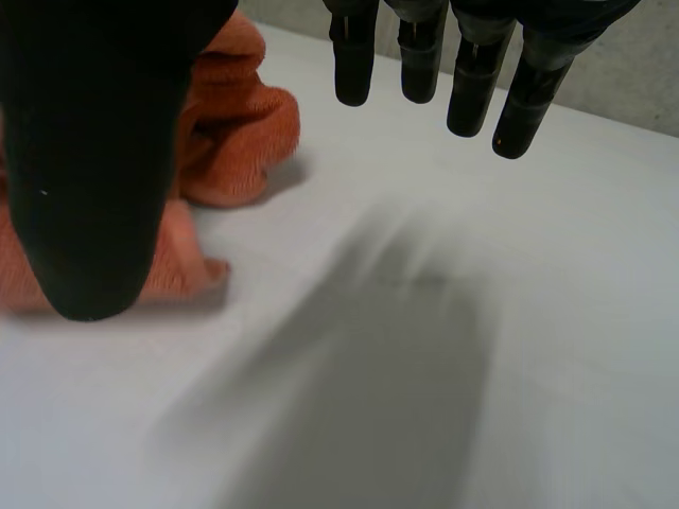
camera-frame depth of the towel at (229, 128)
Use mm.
256
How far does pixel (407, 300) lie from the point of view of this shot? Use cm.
21.6
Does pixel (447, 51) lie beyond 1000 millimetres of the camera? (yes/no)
No.
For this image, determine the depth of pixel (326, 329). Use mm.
192
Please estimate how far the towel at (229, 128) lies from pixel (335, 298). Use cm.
12.7
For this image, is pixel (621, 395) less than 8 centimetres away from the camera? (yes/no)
No.
